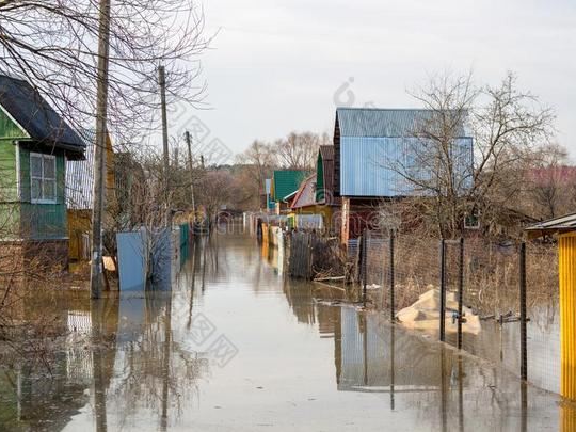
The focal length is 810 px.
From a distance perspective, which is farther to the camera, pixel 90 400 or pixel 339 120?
pixel 339 120

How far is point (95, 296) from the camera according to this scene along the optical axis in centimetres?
1895

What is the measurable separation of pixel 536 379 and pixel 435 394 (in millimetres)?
1608

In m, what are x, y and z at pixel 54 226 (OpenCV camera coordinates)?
(-6.87, 0.31, 23.70)

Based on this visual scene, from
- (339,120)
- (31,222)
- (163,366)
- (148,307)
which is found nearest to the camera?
(163,366)

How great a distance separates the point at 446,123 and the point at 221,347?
43.8ft

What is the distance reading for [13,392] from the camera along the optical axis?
9128mm

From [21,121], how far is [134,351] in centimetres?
1189

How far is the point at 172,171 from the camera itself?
3557 cm

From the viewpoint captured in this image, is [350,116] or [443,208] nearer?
[443,208]

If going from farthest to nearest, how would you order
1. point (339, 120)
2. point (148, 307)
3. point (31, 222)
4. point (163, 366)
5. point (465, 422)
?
point (339, 120) → point (31, 222) → point (148, 307) → point (163, 366) → point (465, 422)

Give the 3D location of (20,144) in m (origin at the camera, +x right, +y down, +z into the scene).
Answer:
(-7.39, -1.98, 22.23)

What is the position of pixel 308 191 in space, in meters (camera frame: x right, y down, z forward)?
(1.34, -1.58, 51.96)

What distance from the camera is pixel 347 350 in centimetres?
1243

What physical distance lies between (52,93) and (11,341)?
2.75 metres

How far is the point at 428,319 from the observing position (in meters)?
14.7

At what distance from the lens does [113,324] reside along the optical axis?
1496 cm

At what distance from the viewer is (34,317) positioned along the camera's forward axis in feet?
43.2

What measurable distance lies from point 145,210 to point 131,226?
0.92 m

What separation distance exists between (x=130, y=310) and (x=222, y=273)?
10.9 metres

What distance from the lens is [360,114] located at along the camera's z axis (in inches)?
1280

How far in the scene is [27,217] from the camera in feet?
64.0

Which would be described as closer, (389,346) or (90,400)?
(90,400)
